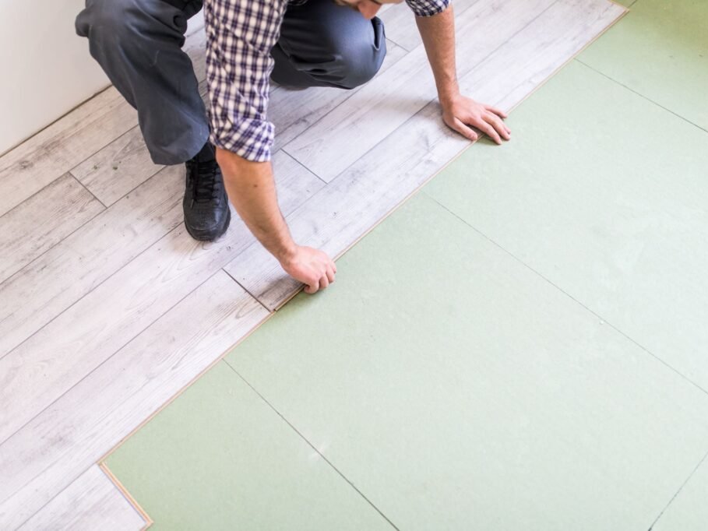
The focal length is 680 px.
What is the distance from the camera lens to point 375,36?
1.45 meters

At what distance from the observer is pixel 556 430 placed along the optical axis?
1.18 metres

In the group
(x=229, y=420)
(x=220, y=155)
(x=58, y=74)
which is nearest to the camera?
(x=220, y=155)

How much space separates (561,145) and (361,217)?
491 millimetres

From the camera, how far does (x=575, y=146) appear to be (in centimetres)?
152

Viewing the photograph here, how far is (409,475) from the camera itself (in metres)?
1.14

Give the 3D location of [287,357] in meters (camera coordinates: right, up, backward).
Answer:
(-0.12, -0.17, -1.26)

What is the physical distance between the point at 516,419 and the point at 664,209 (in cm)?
58

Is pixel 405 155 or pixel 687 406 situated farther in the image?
pixel 405 155

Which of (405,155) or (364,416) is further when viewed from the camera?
(405,155)

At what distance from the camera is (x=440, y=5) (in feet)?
4.24

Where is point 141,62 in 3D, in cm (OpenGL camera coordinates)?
(-39, 37, -123)

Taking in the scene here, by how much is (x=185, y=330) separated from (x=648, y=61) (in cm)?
127

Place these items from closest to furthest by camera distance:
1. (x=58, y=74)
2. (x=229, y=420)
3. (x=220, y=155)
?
(x=220, y=155)
(x=229, y=420)
(x=58, y=74)

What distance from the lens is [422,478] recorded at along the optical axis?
114cm

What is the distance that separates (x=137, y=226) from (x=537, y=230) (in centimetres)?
84

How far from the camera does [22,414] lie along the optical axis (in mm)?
1198

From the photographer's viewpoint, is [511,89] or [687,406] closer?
[687,406]

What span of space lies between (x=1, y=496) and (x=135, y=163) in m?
0.74

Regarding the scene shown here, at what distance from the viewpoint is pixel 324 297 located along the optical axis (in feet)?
4.35

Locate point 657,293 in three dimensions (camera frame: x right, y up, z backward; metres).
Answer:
(0.59, -0.05, -1.33)

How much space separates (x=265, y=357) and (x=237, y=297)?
0.48ft

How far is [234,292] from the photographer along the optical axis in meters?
1.34
